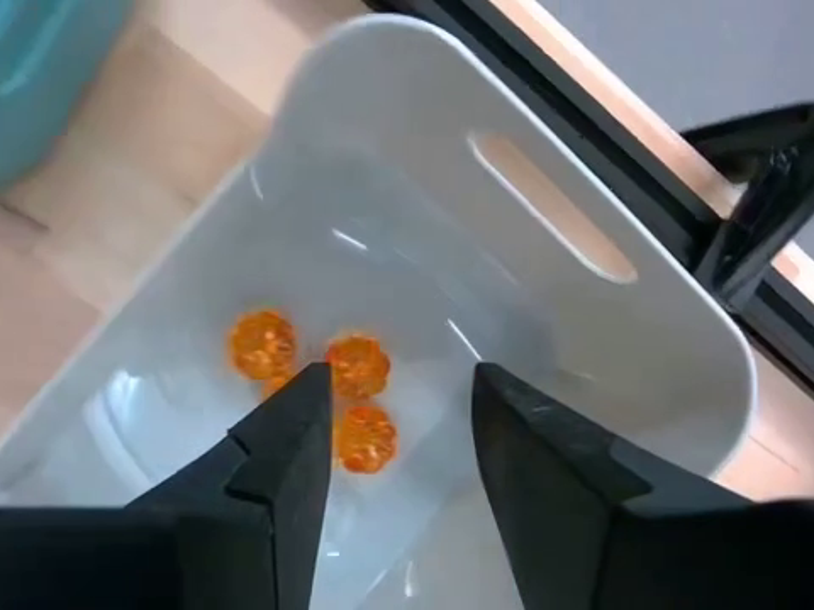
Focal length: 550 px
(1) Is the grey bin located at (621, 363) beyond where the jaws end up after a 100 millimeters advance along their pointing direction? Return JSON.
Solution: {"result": false}
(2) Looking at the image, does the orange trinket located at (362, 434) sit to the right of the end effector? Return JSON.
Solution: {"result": false}
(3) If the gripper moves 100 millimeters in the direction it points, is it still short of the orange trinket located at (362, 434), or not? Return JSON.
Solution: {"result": false}
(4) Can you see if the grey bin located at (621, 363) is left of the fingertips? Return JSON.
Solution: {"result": false}
